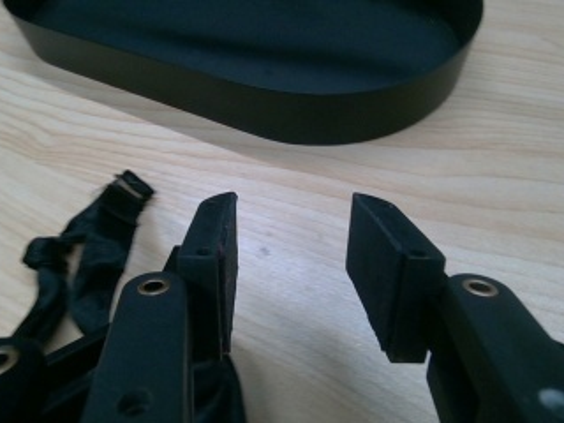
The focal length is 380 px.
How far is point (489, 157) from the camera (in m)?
0.167
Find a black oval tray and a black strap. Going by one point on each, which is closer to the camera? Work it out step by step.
Black oval tray: at (305, 71), depth ≈ 20.8 cm
Black strap: at (99, 228), depth ≈ 15.5 cm
Depths: 15.5 < 20.8
Closer to the camera: black strap
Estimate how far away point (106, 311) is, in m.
0.135
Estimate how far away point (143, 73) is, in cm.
19.3
